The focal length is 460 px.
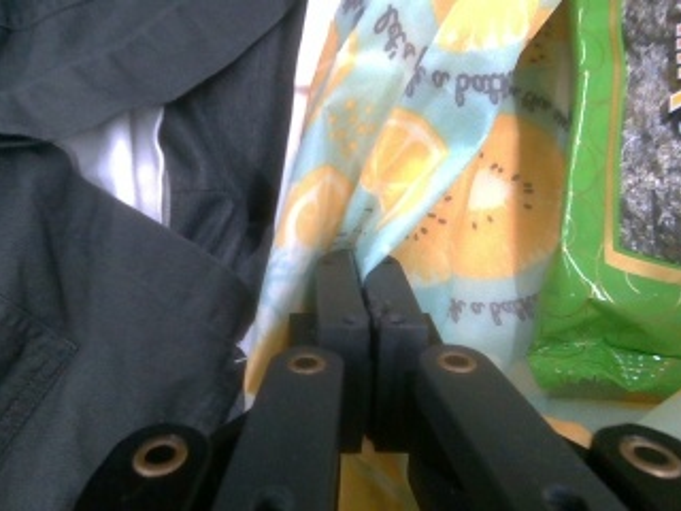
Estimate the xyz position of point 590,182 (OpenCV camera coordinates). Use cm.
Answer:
(5.3, -1.6, 10.1)

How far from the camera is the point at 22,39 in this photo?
180mm

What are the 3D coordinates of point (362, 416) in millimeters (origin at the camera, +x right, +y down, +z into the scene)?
(4, 28, 80)

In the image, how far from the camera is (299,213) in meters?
0.101

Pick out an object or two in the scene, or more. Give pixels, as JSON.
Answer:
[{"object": "green packet", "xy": [658, 182]}]

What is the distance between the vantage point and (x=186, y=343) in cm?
18.9

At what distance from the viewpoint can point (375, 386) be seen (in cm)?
8.2

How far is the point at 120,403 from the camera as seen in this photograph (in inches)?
7.07

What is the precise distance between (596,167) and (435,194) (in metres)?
0.035

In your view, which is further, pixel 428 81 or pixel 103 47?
pixel 103 47

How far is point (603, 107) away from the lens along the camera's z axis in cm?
11.2

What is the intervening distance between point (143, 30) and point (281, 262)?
152mm

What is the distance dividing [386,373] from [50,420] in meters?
0.158

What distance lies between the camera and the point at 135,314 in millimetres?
186

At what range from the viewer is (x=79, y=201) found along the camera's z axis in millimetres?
182

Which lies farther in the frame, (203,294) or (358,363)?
(203,294)

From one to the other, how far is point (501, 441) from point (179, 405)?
160mm

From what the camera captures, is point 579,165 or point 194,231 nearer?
point 579,165
